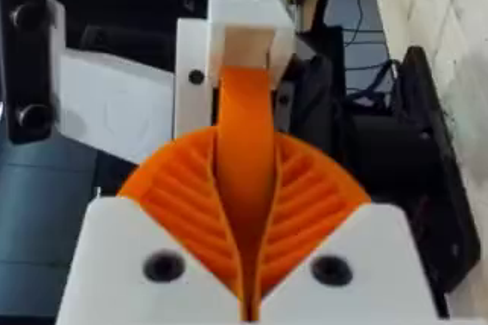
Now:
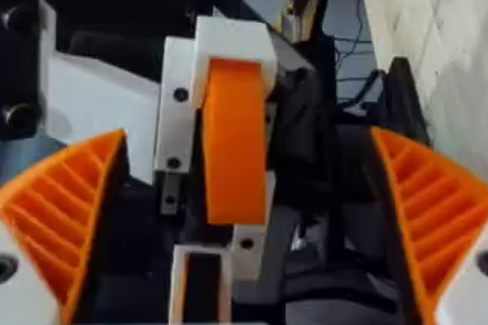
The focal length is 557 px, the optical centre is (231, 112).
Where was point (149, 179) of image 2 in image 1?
hidden
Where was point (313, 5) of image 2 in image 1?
out of view
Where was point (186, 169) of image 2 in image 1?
hidden
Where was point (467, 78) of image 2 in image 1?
out of view
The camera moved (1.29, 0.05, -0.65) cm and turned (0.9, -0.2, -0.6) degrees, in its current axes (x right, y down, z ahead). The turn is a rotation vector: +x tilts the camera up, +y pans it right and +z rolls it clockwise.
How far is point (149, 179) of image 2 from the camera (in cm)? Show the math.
Match in image 1: hidden, so can't triangulate
Depth by eye ~ 33.5 cm
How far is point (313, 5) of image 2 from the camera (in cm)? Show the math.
Match in image 1: out of view, so can't triangulate
Depth by eye ~ 146.6 cm
